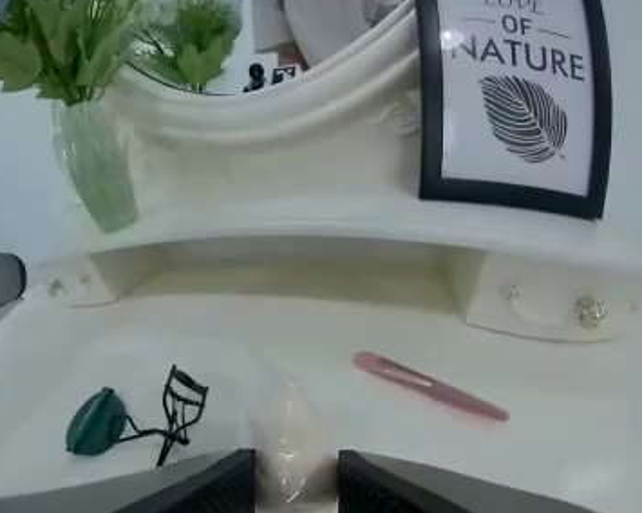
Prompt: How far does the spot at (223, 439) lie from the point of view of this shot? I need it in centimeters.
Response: 13.5 centimeters

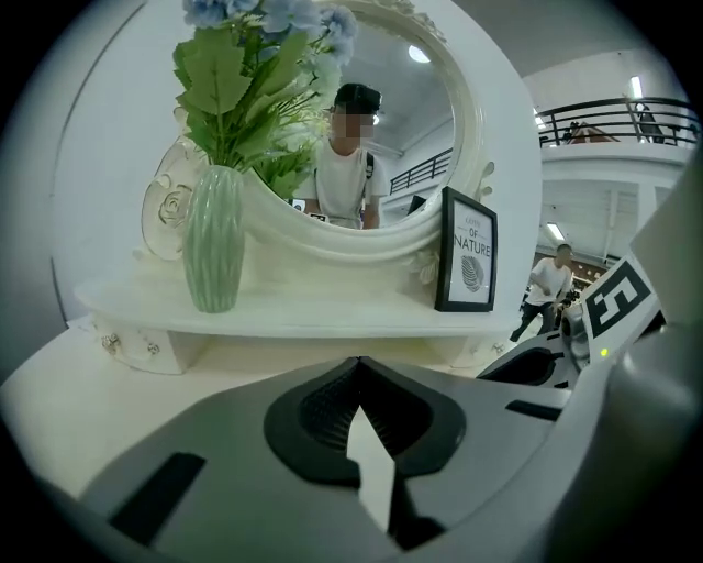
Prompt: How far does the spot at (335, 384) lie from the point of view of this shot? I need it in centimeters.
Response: 7.7 centimeters

